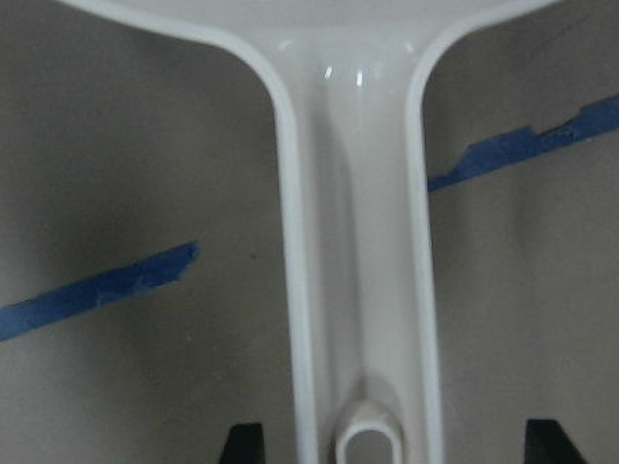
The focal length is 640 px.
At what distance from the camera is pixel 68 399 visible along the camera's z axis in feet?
0.71

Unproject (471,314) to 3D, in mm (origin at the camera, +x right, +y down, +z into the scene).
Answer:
(53, 27, 209)

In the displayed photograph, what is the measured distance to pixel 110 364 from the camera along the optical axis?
0.21m

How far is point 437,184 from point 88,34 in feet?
0.37

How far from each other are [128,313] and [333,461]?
97mm

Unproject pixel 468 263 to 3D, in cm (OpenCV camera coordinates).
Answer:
(5.1, 1.0, 20.5)

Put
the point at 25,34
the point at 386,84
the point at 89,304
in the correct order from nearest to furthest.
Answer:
1. the point at 386,84
2. the point at 25,34
3. the point at 89,304

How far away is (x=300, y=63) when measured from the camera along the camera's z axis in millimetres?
137

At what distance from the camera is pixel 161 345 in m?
0.21

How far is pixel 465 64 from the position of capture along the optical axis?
18.9 centimetres

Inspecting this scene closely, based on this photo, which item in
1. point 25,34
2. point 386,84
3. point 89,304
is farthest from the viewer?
point 89,304

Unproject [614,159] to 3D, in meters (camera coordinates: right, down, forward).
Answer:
(0.095, -0.023, 0.197)

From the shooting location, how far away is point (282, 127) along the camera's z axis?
0.13 meters

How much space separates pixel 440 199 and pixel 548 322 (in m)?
0.06

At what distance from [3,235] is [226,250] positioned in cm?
6.8

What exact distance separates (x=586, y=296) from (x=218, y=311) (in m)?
0.12

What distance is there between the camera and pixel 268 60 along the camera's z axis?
13.0 centimetres

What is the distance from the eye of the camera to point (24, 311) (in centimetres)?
20.8

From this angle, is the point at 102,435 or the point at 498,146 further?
the point at 102,435

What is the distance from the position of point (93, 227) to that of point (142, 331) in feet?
0.12

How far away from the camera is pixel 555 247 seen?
0.669 ft

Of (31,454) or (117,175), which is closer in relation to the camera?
(117,175)
